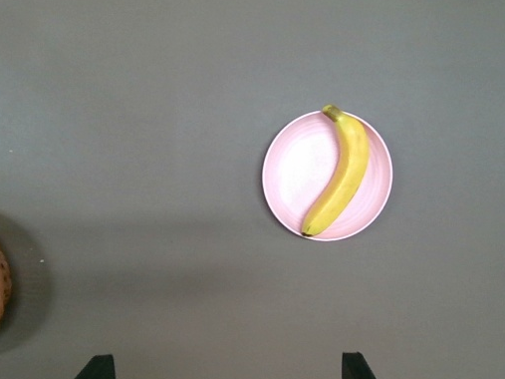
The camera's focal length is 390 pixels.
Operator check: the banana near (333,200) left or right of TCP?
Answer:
right
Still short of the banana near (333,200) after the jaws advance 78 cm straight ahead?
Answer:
No.
